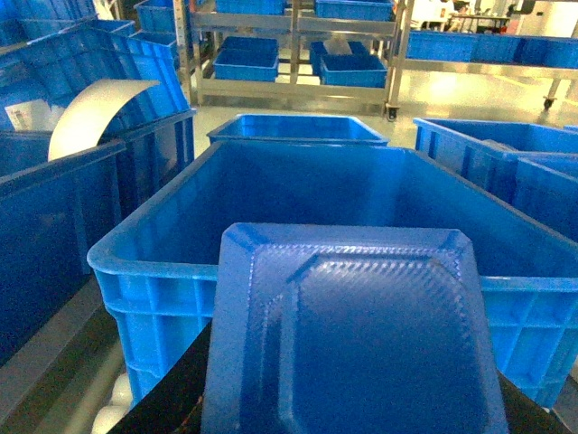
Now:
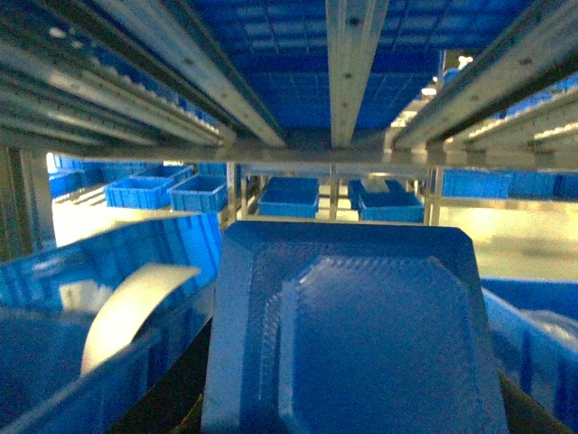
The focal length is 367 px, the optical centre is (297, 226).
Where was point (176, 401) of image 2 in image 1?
on the gripper
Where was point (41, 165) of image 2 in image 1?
out of view
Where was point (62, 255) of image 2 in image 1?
[0, 67]
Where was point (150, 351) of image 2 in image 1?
[117, 158]
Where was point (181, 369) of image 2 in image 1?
on the gripper
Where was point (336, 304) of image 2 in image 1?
moved
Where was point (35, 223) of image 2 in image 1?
out of view
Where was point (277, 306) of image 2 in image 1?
moved
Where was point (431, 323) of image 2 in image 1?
on the gripper
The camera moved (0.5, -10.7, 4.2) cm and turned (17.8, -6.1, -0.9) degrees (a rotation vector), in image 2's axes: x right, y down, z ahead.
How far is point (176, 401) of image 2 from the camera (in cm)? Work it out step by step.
In image 1: it moves with the camera, so can't triangulate
Estimated depth ≈ 6.4 cm
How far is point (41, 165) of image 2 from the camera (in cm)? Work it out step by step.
In image 1: out of view, so can't triangulate
Estimated depth ≈ 84.1 cm
